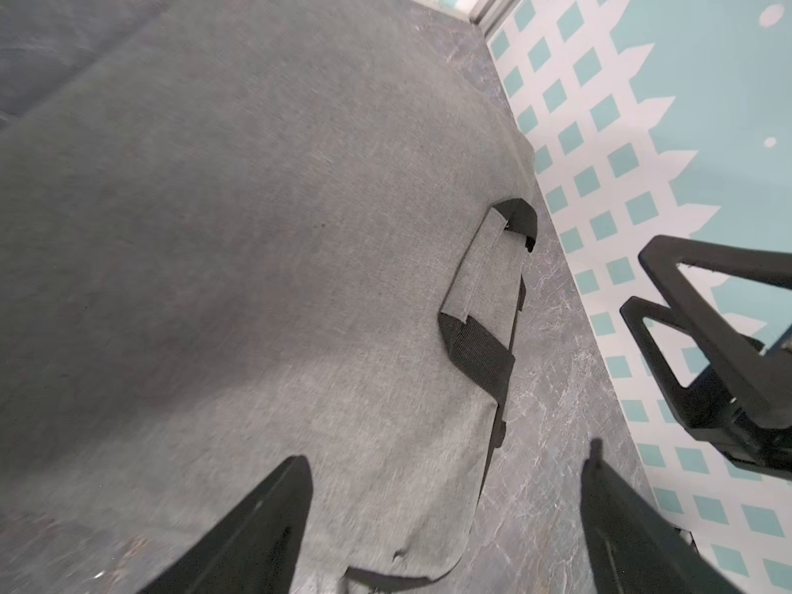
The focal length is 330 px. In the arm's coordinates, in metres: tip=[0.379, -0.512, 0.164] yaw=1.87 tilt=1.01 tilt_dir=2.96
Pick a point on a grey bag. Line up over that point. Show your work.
Grey bag: at (225, 217)
Where the gripper would land: (318, 456)
Error right in the image ≈ -0.065 m
Error up in the image ≈ 0.110 m
Image right, in the arm's axes = (cos(yaw), sin(yaw)) = (cos(1.87), sin(1.87)) = (-0.295, 0.956)
Image up, in the arm's axes = (-sin(yaw), cos(yaw)) = (-0.956, -0.295)
Move = error right × image right + error up × image up = -0.065 × (-0.295, 0.956) + 0.110 × (-0.956, -0.295) = (-0.086, -0.095) m
Target = tip + move = (0.379, -0.512) + (-0.086, -0.095) = (0.293, -0.607) m
Distance to move = √((-0.086)² + (-0.095)²) = 0.128 m
Already lined up (within 0.02 m)? 0.128 ≥ 0.02, so no
